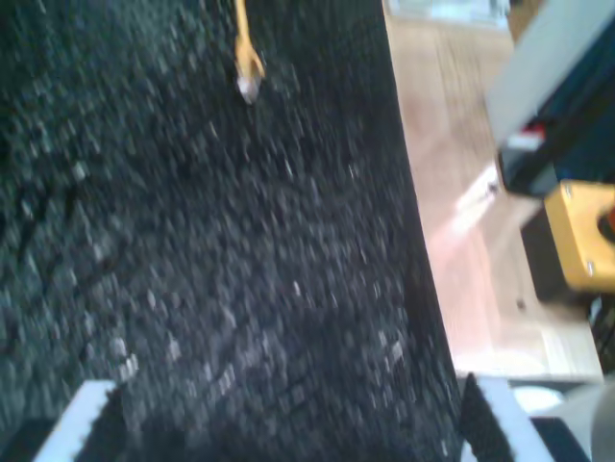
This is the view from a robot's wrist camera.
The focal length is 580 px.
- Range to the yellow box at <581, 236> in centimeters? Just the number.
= 41.2
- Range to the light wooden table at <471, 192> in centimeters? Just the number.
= 47.9
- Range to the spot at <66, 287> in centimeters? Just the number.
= 27.5
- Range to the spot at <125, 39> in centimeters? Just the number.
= 36.9
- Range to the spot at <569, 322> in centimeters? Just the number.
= 43.7
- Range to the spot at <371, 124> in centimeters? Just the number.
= 38.5
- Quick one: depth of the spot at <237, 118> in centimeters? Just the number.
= 35.9
